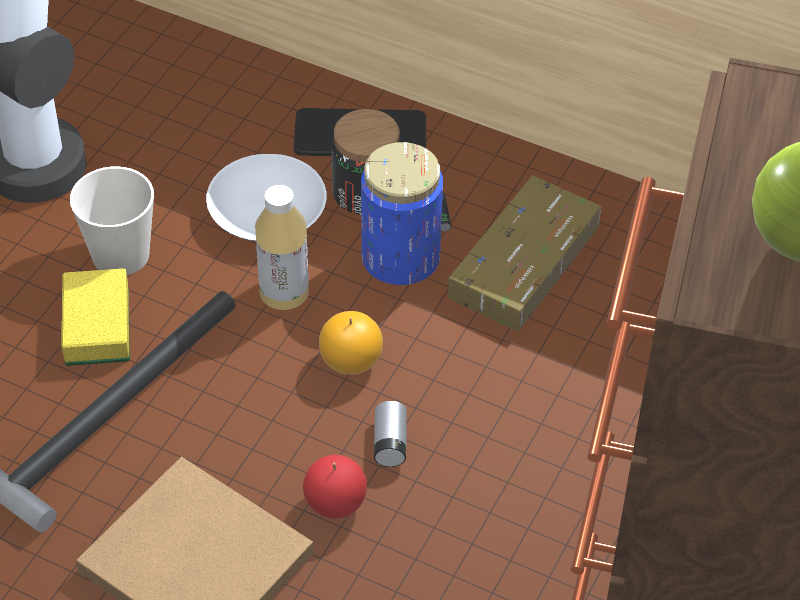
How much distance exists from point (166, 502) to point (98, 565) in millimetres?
95

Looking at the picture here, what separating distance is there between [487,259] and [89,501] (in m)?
0.509

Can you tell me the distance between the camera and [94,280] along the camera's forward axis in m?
2.069

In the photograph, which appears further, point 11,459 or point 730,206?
point 11,459

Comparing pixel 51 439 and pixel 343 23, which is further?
pixel 343 23

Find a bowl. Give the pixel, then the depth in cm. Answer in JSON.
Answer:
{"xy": [249, 185], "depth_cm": 220.2}

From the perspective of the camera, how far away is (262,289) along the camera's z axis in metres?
2.081

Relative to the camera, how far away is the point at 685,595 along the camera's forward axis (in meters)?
1.468

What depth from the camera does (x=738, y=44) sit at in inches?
84.33

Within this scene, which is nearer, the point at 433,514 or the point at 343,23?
the point at 433,514

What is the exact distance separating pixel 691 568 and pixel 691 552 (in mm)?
21

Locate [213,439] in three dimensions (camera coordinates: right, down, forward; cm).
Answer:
(-19.4, 14.5, 197.4)

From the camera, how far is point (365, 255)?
82.91 inches

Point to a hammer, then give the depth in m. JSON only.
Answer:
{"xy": [102, 413], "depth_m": 1.967}

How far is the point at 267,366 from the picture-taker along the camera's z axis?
203.8 centimetres

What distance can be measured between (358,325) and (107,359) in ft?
0.901

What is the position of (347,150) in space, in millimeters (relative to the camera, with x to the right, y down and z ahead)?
(-58, -166, 2109)

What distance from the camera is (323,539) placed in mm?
1896

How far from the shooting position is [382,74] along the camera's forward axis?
2.453 meters
